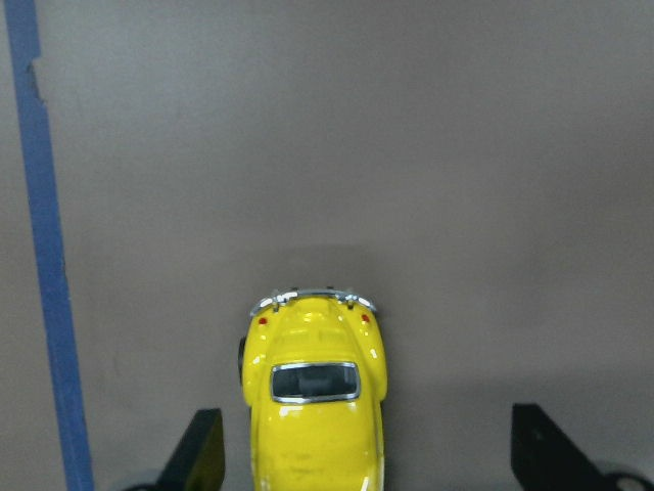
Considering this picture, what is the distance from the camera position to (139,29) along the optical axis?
0.518 ft

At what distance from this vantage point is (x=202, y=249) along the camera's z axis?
0.166 metres

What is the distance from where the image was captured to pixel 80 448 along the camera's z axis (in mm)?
172

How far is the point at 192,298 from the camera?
16.7 cm

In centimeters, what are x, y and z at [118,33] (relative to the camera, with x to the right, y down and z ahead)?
(-7.2, -7.0, 15.8)

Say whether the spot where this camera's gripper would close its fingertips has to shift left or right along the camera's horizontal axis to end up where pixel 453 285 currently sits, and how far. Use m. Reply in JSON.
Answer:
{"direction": "right", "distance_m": 0.032}

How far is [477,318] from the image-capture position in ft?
0.560

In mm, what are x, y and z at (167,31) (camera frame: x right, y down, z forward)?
(-56, -71, 158)

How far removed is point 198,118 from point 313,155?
0.041m

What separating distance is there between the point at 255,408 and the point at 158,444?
53mm

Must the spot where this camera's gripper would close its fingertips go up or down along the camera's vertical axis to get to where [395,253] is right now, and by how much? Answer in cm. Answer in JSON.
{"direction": "up", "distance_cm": 5.6}

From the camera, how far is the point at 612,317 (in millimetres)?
172

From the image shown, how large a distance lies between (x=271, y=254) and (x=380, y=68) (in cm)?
7.4

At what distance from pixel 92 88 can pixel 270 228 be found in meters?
0.076

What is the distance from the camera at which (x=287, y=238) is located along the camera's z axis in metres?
0.166

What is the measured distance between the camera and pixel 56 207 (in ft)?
0.535

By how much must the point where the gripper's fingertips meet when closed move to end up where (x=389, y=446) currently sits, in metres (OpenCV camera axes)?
(0.010, 0.016, 0.015)

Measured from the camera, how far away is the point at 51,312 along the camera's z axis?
16.7cm

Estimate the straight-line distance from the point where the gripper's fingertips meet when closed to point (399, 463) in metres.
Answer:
0.031

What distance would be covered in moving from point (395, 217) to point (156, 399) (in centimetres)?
10.8

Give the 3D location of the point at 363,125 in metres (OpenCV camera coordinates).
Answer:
(0.010, -0.040, 0.163)

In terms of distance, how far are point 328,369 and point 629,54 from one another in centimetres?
14.8
